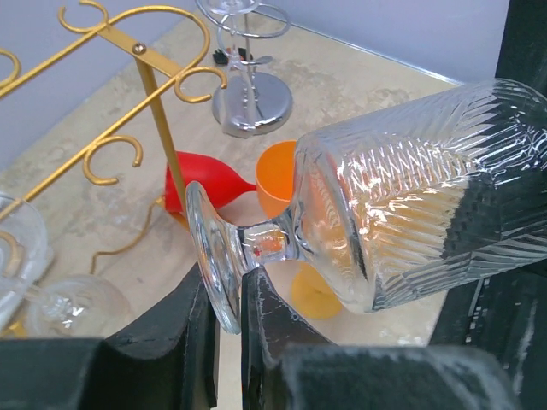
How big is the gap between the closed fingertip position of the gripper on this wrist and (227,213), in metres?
0.421

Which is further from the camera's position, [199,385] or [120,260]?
[120,260]

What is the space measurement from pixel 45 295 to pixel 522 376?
1.720ft

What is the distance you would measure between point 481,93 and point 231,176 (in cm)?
39.9

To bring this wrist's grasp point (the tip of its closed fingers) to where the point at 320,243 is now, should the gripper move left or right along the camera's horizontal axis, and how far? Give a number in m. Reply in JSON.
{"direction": "right", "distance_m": 0.031}

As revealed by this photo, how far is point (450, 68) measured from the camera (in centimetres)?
77.4

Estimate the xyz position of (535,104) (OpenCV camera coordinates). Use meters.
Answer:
(0.079, -0.030, 0.115)

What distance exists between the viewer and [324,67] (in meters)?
0.750

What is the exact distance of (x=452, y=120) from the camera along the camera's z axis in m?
0.116

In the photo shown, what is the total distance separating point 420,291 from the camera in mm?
115

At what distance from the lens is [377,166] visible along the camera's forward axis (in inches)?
4.24

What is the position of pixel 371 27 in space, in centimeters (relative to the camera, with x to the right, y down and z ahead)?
(20.8, -37.9, 79.7)

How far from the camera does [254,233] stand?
12.7cm

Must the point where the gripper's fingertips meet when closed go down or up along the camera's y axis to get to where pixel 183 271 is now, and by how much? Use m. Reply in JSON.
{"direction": "down", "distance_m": 0.068}

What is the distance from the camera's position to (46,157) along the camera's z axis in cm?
60.8

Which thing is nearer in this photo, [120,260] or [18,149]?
[120,260]

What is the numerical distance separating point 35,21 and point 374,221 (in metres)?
0.657

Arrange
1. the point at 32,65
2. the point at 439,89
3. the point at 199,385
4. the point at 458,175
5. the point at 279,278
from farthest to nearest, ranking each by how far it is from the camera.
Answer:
the point at 439,89 → the point at 32,65 → the point at 279,278 → the point at 458,175 → the point at 199,385

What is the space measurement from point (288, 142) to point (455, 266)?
0.331 metres

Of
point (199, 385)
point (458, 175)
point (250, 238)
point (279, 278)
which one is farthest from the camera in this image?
point (279, 278)

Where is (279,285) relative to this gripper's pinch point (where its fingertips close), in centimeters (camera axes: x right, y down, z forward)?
(2.4, 8.6, 36.1)

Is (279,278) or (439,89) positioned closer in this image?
(279,278)

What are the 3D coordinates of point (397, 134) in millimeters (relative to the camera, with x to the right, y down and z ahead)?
(38, -22, 115)

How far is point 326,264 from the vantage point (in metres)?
0.118

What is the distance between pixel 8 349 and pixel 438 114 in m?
0.123

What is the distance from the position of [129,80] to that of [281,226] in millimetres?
698

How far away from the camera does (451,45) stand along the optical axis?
739mm
